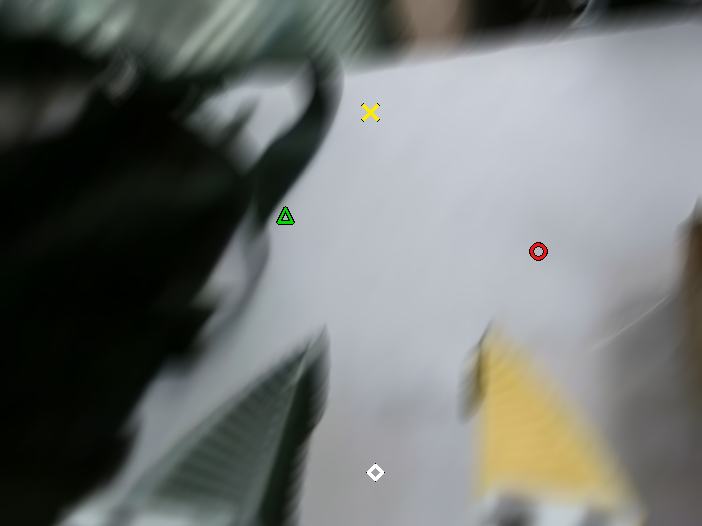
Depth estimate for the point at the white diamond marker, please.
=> 25.4cm.
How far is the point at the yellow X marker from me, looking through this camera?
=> 40.5cm.
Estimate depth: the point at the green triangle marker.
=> 37.2cm.
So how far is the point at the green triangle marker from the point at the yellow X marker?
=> 11.3cm.
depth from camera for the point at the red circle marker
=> 29.6cm.
